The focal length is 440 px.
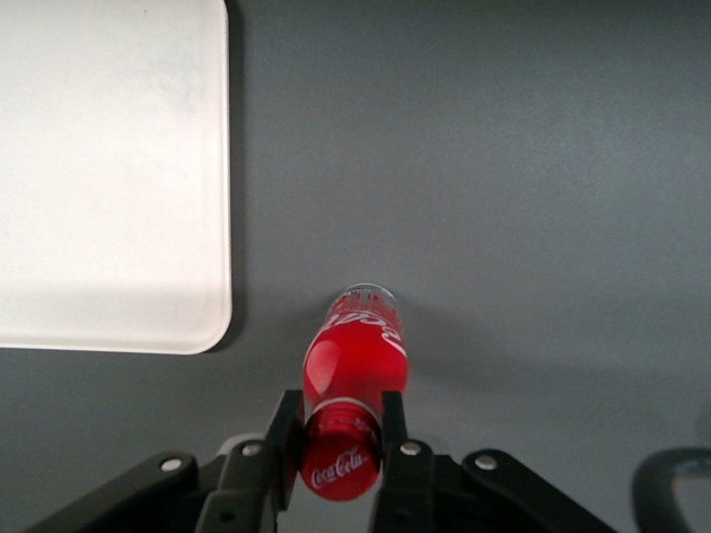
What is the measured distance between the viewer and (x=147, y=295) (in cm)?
32.3

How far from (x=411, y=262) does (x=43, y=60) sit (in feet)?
0.964

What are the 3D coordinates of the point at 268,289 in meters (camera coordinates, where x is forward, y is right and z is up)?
(0.319, -0.064, -0.017)

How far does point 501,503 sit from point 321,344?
0.124 meters

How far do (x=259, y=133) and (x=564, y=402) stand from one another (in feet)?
0.975

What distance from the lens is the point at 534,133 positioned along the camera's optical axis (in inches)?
11.67

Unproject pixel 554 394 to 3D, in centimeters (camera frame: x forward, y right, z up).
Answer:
(32.0, 14.9, -9.6)

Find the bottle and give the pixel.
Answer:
[356, 361]

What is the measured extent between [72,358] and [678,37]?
489 millimetres

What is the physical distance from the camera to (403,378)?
203 mm

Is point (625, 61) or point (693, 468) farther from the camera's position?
point (693, 468)

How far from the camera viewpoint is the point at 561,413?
0.322 m

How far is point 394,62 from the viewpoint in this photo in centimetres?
29.4

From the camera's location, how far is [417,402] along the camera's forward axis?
326 mm

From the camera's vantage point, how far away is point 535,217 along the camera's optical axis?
30.4 cm

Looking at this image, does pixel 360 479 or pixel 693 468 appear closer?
pixel 360 479

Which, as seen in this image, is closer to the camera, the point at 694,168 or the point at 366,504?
the point at 694,168

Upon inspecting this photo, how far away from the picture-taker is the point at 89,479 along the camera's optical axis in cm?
34.6
